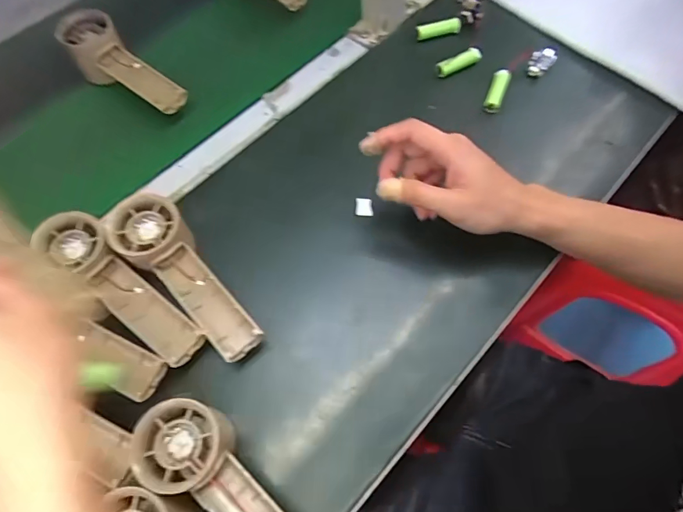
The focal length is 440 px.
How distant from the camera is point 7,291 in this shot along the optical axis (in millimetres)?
208

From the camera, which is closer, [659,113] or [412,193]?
[412,193]

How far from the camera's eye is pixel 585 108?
48.9 cm

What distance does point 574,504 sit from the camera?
0.390 meters

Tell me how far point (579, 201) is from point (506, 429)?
26.8 cm

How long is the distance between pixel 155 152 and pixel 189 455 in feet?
1.452

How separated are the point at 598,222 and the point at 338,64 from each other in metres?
0.328

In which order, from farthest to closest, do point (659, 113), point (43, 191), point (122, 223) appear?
1. point (43, 191)
2. point (659, 113)
3. point (122, 223)

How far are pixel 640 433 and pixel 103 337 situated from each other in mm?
472

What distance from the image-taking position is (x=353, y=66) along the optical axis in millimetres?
497

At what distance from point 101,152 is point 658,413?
0.697 m

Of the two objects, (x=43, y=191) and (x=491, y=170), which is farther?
(x=43, y=191)

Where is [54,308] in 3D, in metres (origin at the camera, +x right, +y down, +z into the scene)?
(-0.139, 0.026, 0.212)

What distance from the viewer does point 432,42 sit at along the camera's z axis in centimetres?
51.5

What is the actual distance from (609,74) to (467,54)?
0.163 metres

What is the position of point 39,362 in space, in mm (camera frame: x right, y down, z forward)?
(-129, 46, 186)

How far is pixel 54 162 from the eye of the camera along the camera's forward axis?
0.578m

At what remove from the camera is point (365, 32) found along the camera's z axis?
517 millimetres

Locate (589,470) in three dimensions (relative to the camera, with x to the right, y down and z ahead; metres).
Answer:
(0.227, 0.197, 0.399)

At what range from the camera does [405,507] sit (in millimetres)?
471

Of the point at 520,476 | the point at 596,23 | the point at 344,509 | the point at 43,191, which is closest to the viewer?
the point at 344,509

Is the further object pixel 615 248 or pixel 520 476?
pixel 520 476

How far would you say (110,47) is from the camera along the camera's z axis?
1.559 feet
